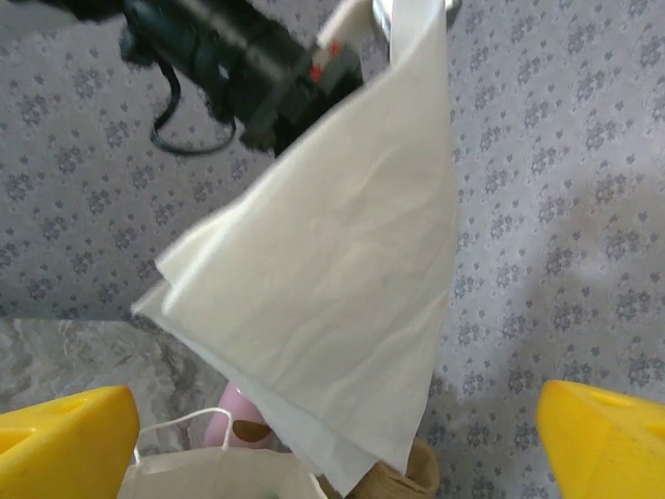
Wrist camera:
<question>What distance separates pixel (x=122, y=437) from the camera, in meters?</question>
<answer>0.089 m.</answer>
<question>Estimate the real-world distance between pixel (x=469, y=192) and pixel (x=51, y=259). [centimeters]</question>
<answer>78.7 cm.</answer>
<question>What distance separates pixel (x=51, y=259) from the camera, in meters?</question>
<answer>0.732 m.</answer>
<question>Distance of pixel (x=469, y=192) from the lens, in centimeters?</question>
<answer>78.1 cm.</answer>
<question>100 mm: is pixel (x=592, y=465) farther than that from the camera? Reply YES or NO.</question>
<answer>NO.</answer>
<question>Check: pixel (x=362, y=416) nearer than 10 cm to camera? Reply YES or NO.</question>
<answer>NO.</answer>
